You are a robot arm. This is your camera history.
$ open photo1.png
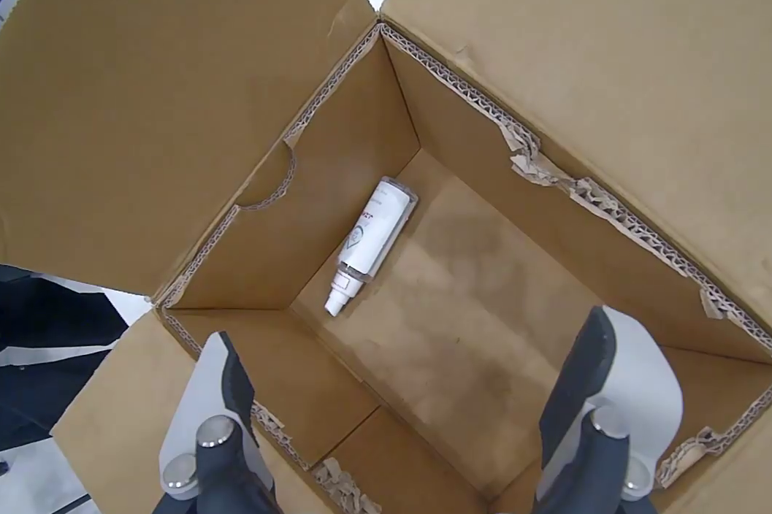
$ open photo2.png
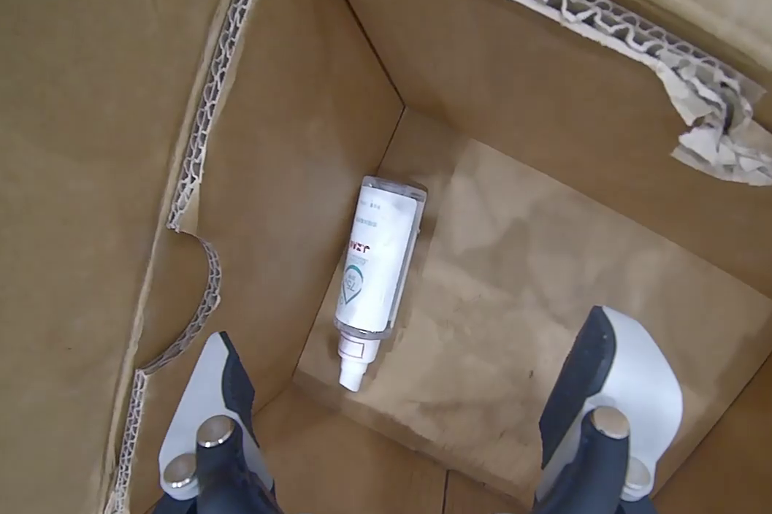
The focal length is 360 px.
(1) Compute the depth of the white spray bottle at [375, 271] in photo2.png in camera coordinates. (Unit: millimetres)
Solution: 208 millimeters, roughly.
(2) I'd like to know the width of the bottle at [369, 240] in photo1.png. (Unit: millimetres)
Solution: Roughly 40 millimeters.
